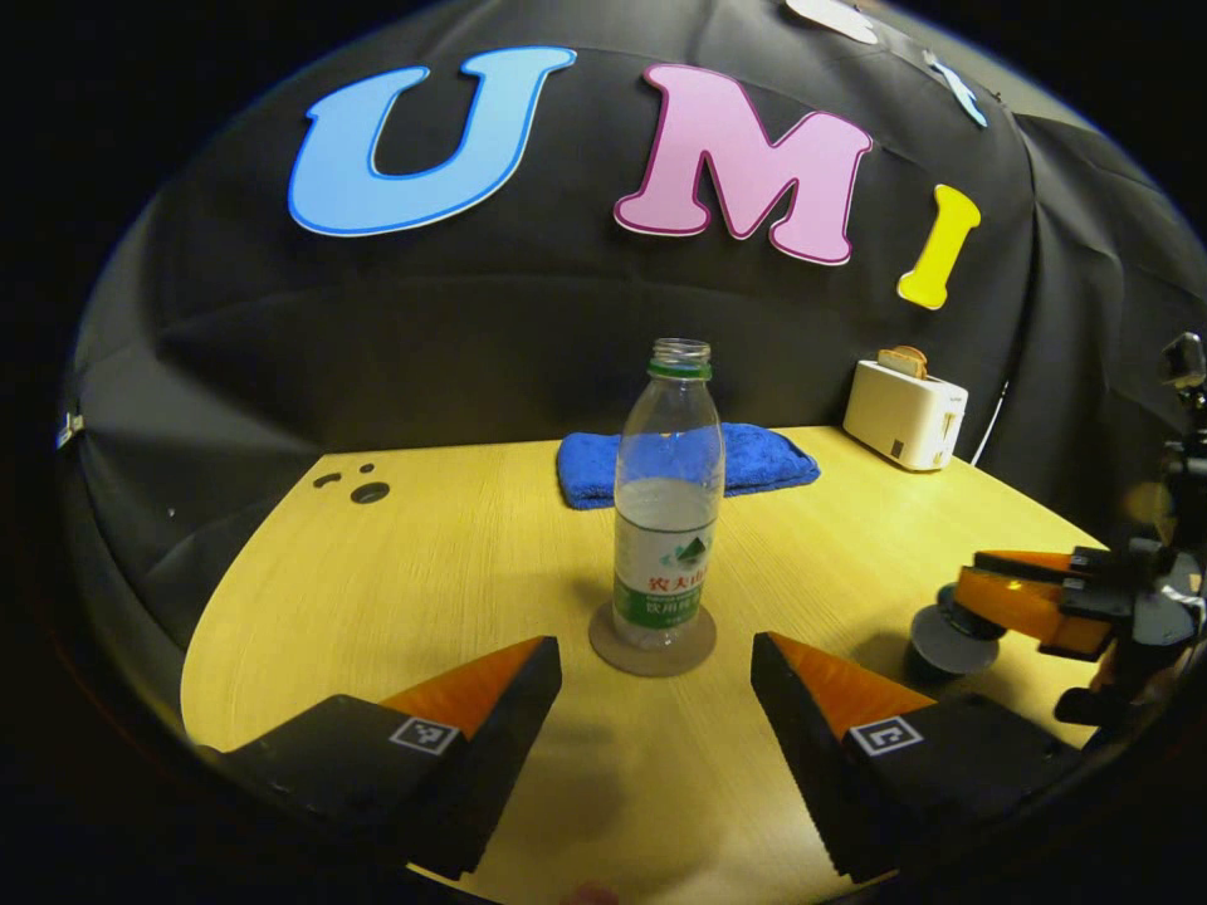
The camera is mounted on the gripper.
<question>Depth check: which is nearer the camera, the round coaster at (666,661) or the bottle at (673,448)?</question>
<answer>The bottle.</answer>
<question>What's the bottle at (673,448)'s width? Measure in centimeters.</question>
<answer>Approx. 6 cm.</answer>
